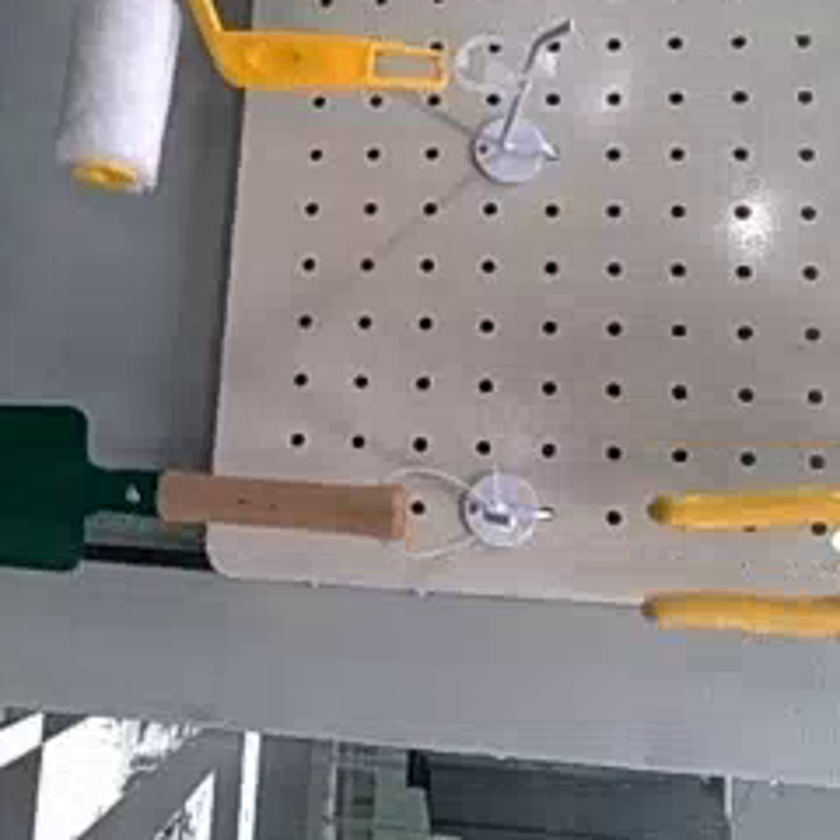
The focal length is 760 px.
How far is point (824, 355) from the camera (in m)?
0.338
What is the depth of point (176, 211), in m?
0.418
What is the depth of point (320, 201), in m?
0.378
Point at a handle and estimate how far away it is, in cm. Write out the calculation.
Location: (337, 509)
Endpoints: (158, 498), (403, 512)
Span in pixels = sqrt((403 - 158)**2 + (512 - 498)**2) = 245 px
Real span ~ 8.7 cm
Distance = focal length * real span / span in pixels = 760 * 8.7 / 245 = 27.0 cm
